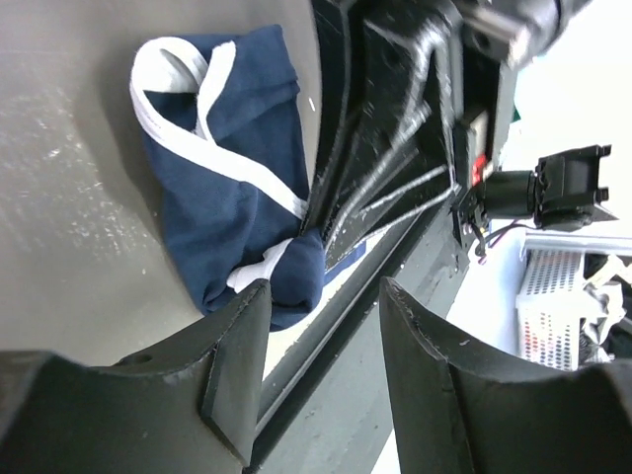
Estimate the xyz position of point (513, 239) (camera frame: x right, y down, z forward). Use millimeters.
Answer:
(364, 3, 724)

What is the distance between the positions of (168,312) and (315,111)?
0.14m

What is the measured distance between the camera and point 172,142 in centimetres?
12.6

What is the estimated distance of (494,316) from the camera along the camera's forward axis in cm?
63.3

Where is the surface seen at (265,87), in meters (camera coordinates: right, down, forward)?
(-0.024, -0.065, 0.166)

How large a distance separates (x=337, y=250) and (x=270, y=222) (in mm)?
37

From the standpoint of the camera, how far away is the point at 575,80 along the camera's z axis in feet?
2.14

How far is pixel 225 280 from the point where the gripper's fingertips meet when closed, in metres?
0.05

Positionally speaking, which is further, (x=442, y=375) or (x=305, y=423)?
(x=305, y=423)

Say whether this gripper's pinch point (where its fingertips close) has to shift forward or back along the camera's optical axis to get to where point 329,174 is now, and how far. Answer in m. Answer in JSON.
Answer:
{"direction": "forward", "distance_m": 0.019}

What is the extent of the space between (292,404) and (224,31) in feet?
0.69

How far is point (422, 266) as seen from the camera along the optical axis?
0.37 metres

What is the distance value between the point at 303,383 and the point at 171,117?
17.9 cm

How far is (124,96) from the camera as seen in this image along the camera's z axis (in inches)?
5.53

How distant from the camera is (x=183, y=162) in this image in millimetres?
132

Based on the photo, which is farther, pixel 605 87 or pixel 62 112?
pixel 605 87

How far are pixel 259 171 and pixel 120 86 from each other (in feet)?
0.19

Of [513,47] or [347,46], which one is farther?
[347,46]

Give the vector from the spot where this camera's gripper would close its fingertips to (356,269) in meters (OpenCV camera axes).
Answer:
(0.025, 0.004, 0.135)

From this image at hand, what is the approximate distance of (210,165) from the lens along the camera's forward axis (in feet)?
0.45

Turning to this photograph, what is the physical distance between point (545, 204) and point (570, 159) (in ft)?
0.18

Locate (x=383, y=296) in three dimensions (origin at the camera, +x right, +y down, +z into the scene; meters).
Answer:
(0.022, 0.021, 0.135)

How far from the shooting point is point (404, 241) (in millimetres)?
358

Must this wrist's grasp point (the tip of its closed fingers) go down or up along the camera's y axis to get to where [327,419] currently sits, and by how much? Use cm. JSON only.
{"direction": "down", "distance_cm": 10.2}

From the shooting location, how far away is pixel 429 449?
7.6 centimetres

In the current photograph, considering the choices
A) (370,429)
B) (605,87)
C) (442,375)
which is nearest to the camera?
(442,375)

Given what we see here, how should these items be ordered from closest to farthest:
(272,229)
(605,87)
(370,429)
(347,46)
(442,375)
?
1. (442,375)
2. (347,46)
3. (272,229)
4. (370,429)
5. (605,87)
